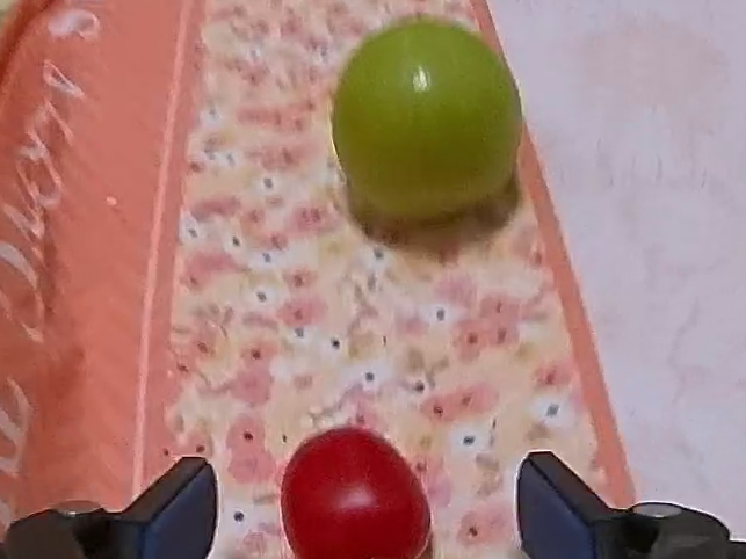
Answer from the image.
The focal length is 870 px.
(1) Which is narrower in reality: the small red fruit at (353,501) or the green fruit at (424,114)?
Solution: small red fruit
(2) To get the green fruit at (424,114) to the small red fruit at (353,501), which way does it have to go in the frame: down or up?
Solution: down
